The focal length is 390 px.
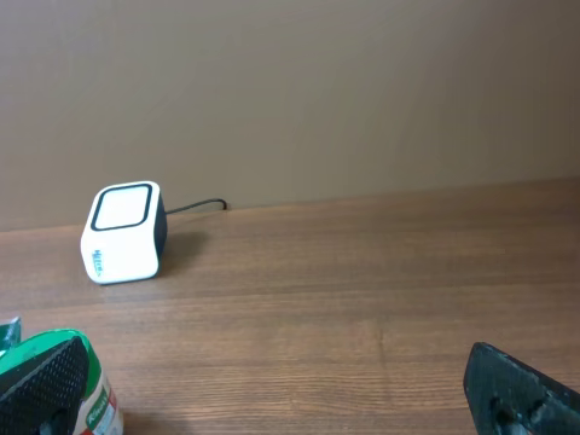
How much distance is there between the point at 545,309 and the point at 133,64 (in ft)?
1.90

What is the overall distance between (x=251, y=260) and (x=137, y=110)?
0.29 m

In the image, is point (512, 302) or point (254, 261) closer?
point (512, 302)

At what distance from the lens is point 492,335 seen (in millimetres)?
350

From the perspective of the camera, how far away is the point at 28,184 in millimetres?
629

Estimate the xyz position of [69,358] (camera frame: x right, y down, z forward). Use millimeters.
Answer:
(-49, 32, 86)

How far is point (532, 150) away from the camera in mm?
611

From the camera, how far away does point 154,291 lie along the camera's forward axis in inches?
17.95

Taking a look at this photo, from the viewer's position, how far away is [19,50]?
53.5 cm

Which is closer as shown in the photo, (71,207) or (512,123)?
(512,123)

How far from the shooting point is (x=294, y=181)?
631mm

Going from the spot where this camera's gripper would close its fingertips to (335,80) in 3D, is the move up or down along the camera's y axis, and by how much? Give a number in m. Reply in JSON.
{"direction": "up", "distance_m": 0.230}

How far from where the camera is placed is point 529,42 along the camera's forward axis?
541 mm

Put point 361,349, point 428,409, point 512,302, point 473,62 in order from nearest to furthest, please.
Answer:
point 428,409 → point 361,349 → point 512,302 → point 473,62

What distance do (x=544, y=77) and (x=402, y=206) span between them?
265mm

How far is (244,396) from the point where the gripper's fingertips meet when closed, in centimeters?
24.5

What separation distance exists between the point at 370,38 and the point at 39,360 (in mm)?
558

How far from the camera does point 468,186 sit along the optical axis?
638 mm

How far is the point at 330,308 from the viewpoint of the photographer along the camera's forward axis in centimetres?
40.0

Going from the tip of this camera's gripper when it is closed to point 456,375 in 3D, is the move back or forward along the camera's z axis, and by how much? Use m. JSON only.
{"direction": "forward", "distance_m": 0.219}

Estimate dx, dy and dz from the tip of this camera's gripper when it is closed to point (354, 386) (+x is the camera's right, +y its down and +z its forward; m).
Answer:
(0.055, 0.100, 0.219)

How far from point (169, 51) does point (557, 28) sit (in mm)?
529

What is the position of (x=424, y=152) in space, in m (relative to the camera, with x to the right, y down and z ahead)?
(0.207, -0.100, 0.610)

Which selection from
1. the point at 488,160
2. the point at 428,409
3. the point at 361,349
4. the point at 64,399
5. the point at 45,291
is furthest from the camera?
the point at 488,160

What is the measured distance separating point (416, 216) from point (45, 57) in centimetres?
57.4

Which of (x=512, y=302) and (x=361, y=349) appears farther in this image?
(x=512, y=302)

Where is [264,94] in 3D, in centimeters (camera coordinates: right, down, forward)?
(-3.8, -17.8, 56.8)
